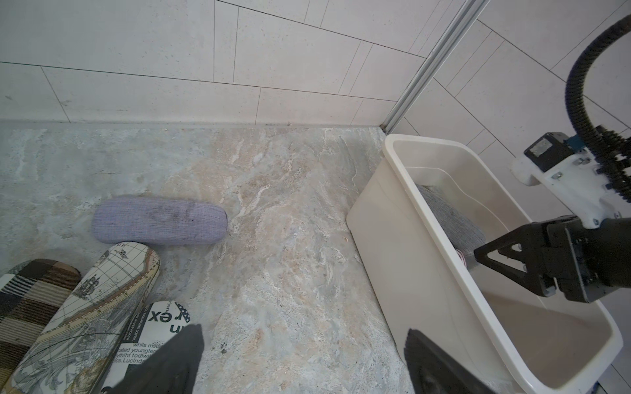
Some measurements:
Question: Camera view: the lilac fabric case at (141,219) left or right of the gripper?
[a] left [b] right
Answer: a

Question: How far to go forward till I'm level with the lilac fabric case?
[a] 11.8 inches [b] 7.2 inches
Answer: b

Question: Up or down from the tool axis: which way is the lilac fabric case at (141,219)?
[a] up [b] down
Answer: b

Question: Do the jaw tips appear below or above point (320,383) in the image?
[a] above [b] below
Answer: a

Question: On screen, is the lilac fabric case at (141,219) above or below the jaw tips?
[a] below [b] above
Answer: b

